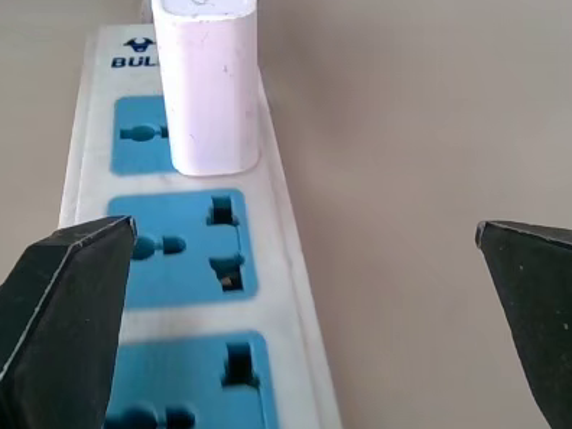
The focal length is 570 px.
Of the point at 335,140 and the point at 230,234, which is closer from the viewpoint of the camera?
the point at 230,234

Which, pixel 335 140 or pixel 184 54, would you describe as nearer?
pixel 184 54

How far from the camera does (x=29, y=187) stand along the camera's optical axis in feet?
0.628

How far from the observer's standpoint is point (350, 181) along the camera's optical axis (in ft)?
0.649

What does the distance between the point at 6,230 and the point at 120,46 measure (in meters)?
0.070

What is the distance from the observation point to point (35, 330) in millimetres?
62

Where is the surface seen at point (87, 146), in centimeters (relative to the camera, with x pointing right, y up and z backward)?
(-5.5, 1.9, -15.6)

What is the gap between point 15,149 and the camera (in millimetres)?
203

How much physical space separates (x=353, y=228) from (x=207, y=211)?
59 millimetres

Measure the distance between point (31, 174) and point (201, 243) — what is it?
0.308ft

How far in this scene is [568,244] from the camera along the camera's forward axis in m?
0.081

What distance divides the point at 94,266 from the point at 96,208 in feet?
0.208

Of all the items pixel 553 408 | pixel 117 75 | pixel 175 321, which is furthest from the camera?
pixel 117 75

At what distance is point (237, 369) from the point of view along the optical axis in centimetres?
11.9

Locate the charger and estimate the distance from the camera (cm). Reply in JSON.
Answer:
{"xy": [205, 52], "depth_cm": 12.2}

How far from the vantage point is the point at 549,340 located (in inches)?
3.33

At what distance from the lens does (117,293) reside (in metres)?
0.096

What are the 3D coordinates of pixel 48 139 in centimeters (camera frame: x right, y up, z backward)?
(-8.9, 2.8, -20.8)
